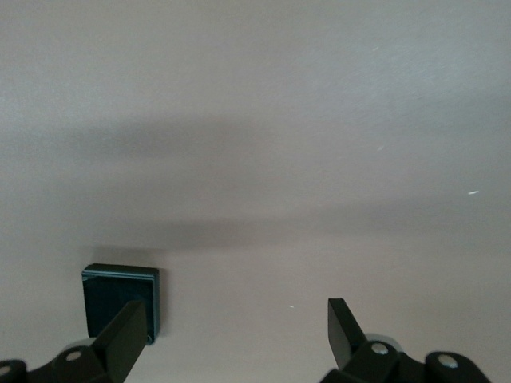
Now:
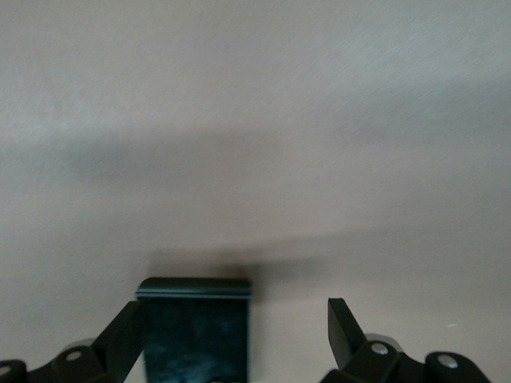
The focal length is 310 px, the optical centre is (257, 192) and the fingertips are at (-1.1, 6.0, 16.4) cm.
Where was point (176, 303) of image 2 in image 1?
[110, 281]
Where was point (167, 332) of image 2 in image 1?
[102, 299]
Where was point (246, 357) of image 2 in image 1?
[153, 320]
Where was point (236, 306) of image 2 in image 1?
[145, 284]
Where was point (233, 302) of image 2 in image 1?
[144, 281]
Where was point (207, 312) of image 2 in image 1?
[127, 288]
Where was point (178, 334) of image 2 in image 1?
[109, 301]
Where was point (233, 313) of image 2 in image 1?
[143, 289]
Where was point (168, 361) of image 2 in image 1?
[102, 319]
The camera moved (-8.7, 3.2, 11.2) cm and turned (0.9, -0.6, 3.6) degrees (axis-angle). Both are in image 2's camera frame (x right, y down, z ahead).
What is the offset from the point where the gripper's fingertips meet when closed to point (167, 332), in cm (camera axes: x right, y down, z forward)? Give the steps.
Match in image 1: (102, 299)
Lens distortion: small
Corrected for the turn = (102, 299) rotated by (-0.9, 0.6, -3.6) degrees = (112, 313)
Parallax in x = 112 − 167 = -55 px
Pixels from centre = 112 − 257 = -145 px
Depth = (focal length × move right − pixels from centre × move ahead) / parallax = (310 × (-8.7) − (-145) × 11.2) / (-55) = (-2697 − (-1624)) / (-55) = -1073 / (-55) = 19.5 cm
Right of the camera = (x − centre x) × depth / focal length = (167 − 257) × 19.5 / 310 = -5.7 cm
Down from the camera = (y − centre y) × depth / focal length = (332 − 192) × 19.5 / 310 = 8.8 cm
From the fingertips = (right, down, depth) − fingertips = (-5.7, 8.8, 19.5) − (-1.1, 6.0, 16.4) = (-4.6, 2.8, 3.1) cm
Would the fingertips close on that exact spot? no
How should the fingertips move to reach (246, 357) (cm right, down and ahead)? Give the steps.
Match in image 1: (153, 320)
Lens distortion: small
Corrected for the turn = (153, 320) rotated by (-0.9, 0.6, -3.6) degrees = (164, 332)
Parallax in x = 164 − 246 = -82 px
Pixels from centre = 164 − 257 = -93 px
Depth = (focal length × move right − pixels from centre × move ahead) / parallax = (310 × (-8.7) − (-93) × 11.2) / (-82) = (-2697 − (-1041.6)) / (-82) = -1655.4 / (-82) = 20.2 cm
Right of the camera = (x − centre x) × depth / focal length = (246 − 257) × 20.2 / 310 = -0.7 cm
Down from the camera = (y − centre y) × depth / focal length = (357 − 192) × 20.2 / 310 = 10.8 cm
From the fingertips = (right, down, depth) − fingertips = (-0.7, 10.8, 20.2) − (-1.1, 6.0, 16.4) = (0.4, 4.8, 3.8) cm
Would the fingertips close on that exact spot? no
